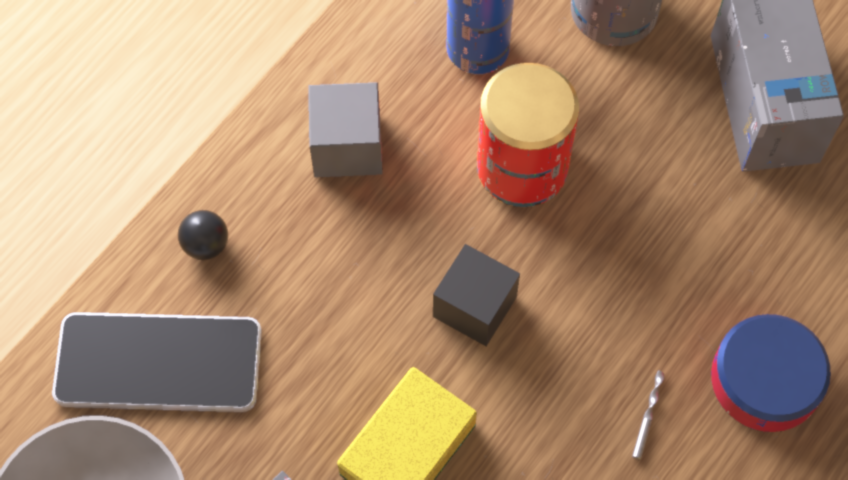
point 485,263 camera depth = 46 inches
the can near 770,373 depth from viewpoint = 46 inches
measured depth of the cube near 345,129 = 48 inches
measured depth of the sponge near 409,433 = 45 inches
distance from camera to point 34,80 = 79 inches
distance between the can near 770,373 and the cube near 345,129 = 15 inches
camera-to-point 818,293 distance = 48 inches
